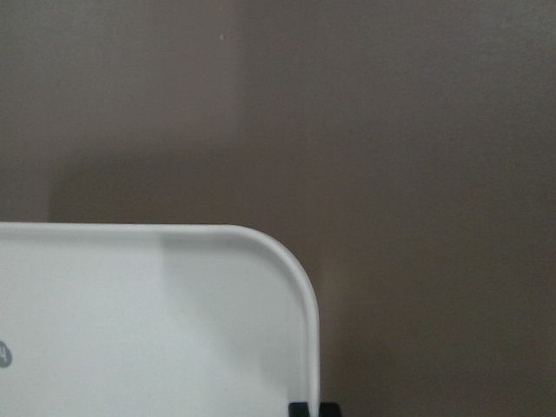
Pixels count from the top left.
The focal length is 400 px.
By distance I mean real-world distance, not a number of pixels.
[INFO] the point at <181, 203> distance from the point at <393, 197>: 5.4 in
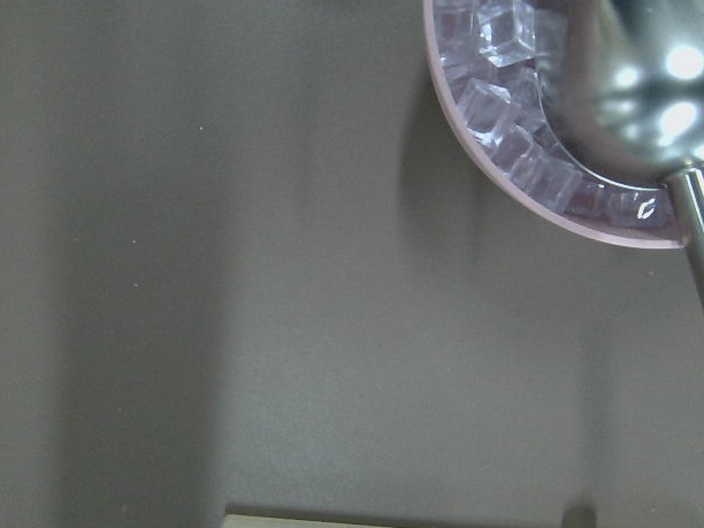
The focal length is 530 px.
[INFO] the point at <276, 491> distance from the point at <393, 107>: 9.4 in
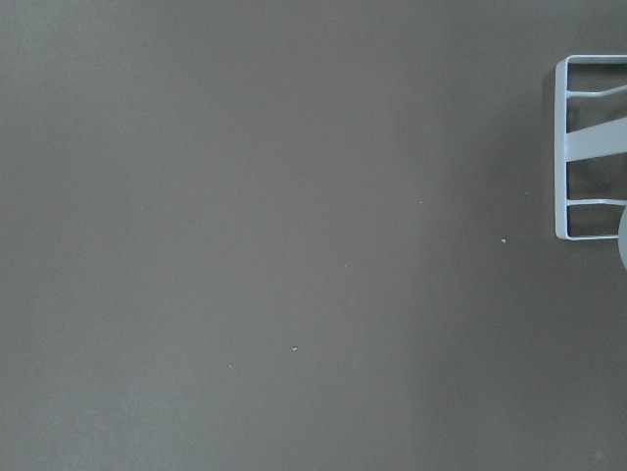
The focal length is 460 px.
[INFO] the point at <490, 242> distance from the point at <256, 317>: 7.4 in
